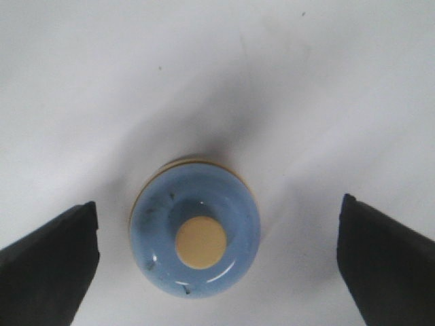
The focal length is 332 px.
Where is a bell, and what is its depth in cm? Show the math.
Location: (195, 236)
Edge pixels: (130, 228), (259, 228)
Size in pixels = 259 - 130 = 129 px
Real size ≈ 5.4 cm
Depth = focal length × real size / size in pixels = 332 × 5.4 / 129 = 13.9 cm
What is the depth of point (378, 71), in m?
0.183
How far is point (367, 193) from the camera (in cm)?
18.1
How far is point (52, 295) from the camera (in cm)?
8.5
